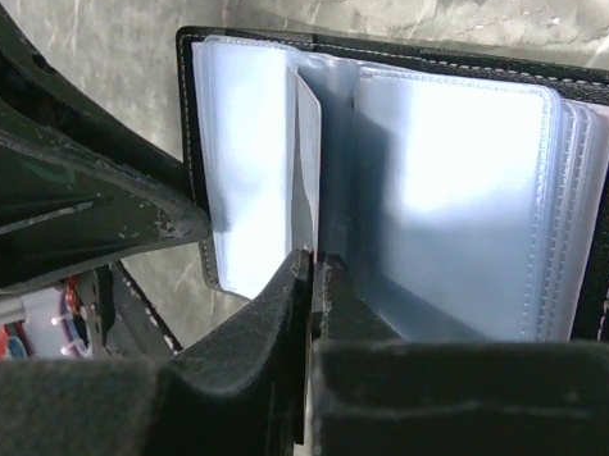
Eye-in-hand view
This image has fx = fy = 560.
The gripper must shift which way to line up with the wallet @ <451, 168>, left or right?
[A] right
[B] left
A
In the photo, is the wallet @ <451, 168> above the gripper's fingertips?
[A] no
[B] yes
B
